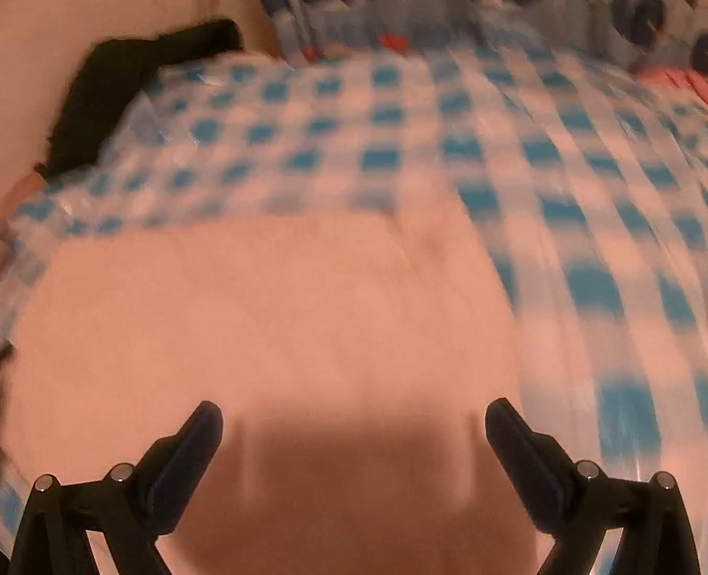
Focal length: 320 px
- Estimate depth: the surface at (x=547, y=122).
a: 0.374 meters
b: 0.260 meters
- a
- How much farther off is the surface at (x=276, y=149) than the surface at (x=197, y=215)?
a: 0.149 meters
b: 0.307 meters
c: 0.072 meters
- c
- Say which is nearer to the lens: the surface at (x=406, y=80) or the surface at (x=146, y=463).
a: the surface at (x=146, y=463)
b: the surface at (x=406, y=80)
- a
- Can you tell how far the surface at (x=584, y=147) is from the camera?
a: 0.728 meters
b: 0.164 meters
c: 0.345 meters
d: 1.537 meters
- c
